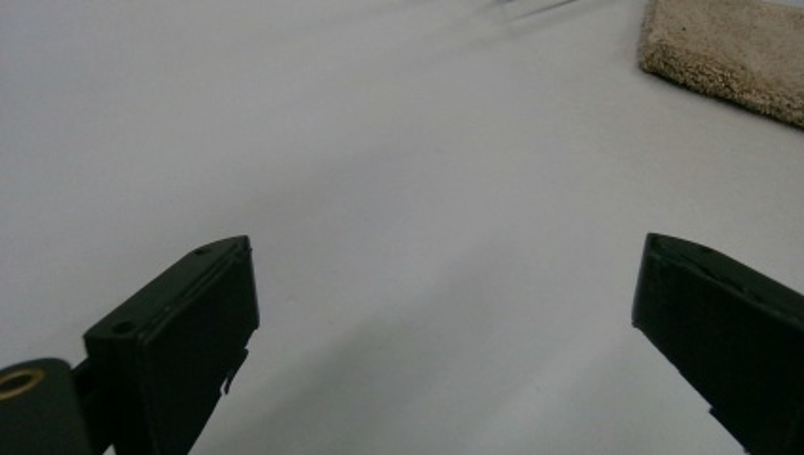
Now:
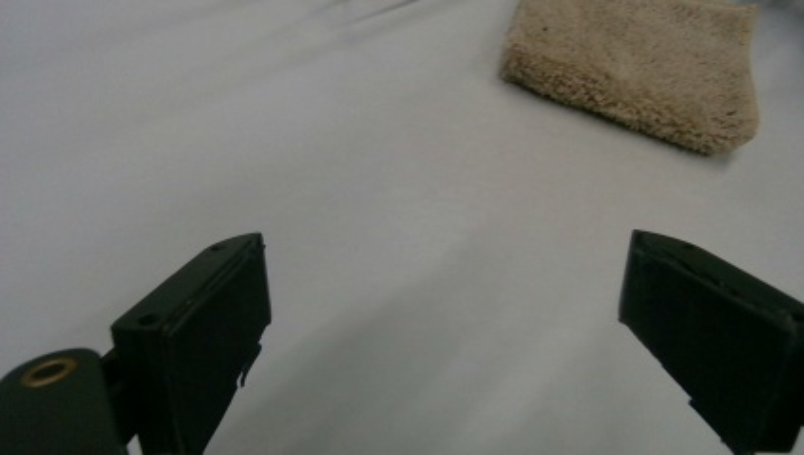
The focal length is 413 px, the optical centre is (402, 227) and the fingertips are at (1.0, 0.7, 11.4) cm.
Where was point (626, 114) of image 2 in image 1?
[759, 100]
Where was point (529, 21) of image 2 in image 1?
[669, 22]
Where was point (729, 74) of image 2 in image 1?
out of view
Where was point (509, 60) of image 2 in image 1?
[654, 52]
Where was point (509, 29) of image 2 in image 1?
[648, 28]
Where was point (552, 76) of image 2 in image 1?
[693, 66]
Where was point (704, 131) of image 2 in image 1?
out of view
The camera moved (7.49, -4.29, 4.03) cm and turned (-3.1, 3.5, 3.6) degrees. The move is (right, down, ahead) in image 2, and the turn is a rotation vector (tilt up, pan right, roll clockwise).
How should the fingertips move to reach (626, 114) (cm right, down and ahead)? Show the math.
Same point in image 1: (759, 100)
Lens distortion: small
With the camera's turn undone = (759, 100) rotated by (3.1, -3.5, -3.6) degrees = (714, 61)
Shift in x = 714 - 626 = 88 px
Pixels from centre = 714 - 402 = 312 px
Depth = (focal length · move right - pixels from centre · move ahead) / shift = (413 · 7.49 - 312 · 4.03) / 88 = (3093.37 - 1257.36) / 88 = 1836.01 / 88 = 20.9 cm
Right of the camera ≈ 11.5 cm
Down from the camera ≈ -5.8 cm
Offset = (right, down, depth) - fingertips = (11.5, -5.8, 20.9) - (1.0, 0.7, 11.4) = (10.5, -6.5, 9.5) cm
Would the fingertips close on that exact spot? no
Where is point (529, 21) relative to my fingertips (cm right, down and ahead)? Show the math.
Same point in image 1: (669, 22)
Lens distortion: small
With the camera's turn undone = (669, 22) rotated by (3.1, -3.5, -3.6) degrees = (628, -14)
Shift in x = 628 - 529 = 99 px
Pixels from centre = 628 - 402 = 226 px
Depth = (focal length · move right - pixels from centre · move ahead) / shift = (413 · 7.49 - 226 · 4.03) / 99 = (3093.37 - 910.78) / 99 = 2182.59 / 99 = 22.0 cm
Right of the camera = (x - centre x) · depth / focal length = (529 - 402) · 22.0 / 413 = 6.8 cm
Down from the camera = (y - centre y) · depth / focal length = (21 - 227) · 22.0 / 413 = -11.0 cm
Offset = (right, down, depth) - fingertips = (6.8, -11.0, 22.0) - (1.0, 0.7, 11.4) = (5.8, -11.7, 10.6) cm
Would the fingertips close on that exact spot? no
